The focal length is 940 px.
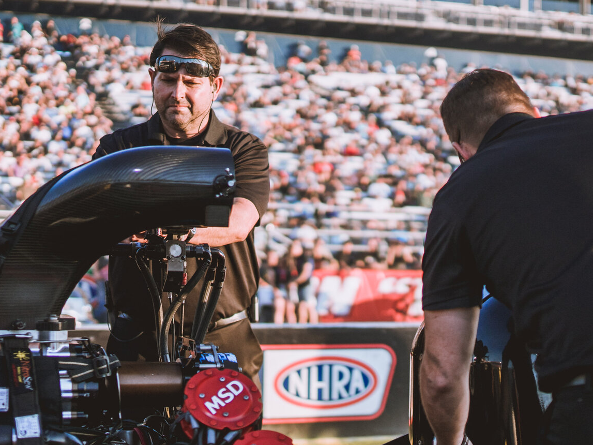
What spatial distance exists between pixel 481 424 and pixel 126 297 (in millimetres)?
1202

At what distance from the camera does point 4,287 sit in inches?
91.2

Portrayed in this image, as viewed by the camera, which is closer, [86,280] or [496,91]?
[496,91]

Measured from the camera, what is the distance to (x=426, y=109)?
20.1 m

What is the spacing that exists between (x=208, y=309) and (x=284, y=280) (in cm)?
1068

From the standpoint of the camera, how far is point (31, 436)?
5.75 feet

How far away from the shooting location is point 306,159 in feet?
58.1

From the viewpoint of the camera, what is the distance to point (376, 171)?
17698 millimetres

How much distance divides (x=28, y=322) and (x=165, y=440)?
0.47 metres

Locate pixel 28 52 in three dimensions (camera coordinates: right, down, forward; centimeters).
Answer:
(-518, -327, 1900)

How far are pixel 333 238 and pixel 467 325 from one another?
13.2m

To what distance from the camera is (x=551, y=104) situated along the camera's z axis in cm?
2249

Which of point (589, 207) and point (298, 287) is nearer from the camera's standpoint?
point (589, 207)

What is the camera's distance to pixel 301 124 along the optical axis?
18659 mm

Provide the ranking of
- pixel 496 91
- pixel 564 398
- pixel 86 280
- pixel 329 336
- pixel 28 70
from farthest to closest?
pixel 28 70
pixel 86 280
pixel 329 336
pixel 496 91
pixel 564 398

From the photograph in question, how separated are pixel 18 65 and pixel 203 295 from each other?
16.8 m

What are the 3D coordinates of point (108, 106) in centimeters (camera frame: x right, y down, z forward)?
(-353, -217, 1836)

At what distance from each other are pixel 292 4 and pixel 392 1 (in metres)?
3.13

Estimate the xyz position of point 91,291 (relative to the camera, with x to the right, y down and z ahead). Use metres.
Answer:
(-2.53, 0.87, 11.86)

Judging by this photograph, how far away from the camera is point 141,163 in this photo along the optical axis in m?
2.14

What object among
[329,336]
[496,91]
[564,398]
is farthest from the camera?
[329,336]

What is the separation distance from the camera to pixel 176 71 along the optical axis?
2.76m

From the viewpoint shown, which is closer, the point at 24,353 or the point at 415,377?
the point at 24,353
